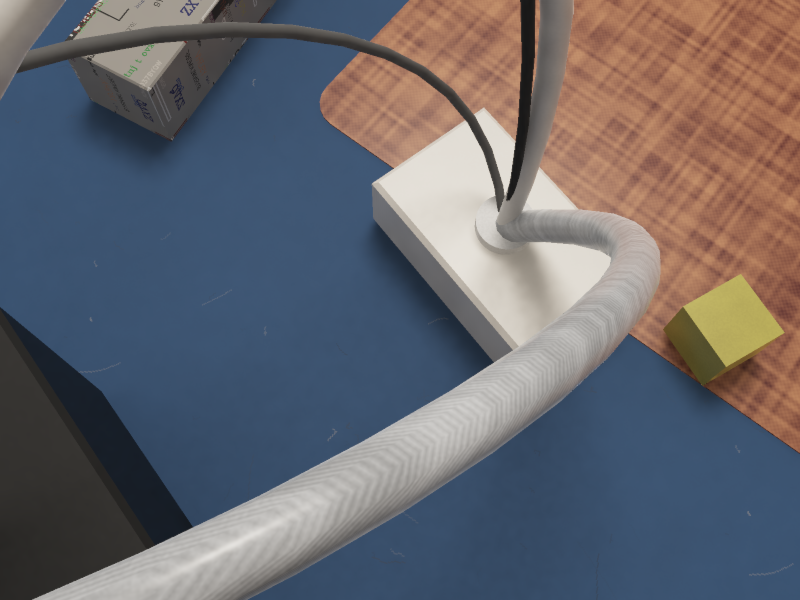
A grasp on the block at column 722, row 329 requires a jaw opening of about 3.7 cm.
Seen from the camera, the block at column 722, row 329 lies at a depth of 33.5 cm.
